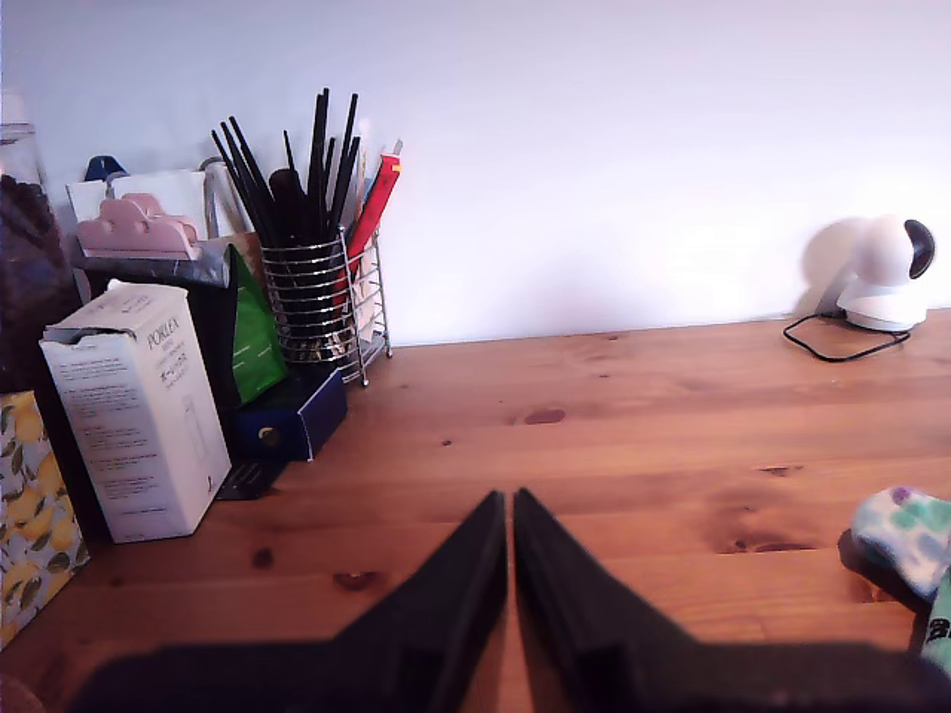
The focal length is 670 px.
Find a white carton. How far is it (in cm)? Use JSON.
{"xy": [143, 410], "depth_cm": 44.1}
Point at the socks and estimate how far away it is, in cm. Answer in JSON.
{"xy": [904, 539], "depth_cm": 36.3}
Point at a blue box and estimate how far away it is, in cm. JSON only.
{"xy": [290, 416], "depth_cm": 56.0}
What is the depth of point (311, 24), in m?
0.69
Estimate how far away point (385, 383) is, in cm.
73.5
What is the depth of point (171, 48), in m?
0.70
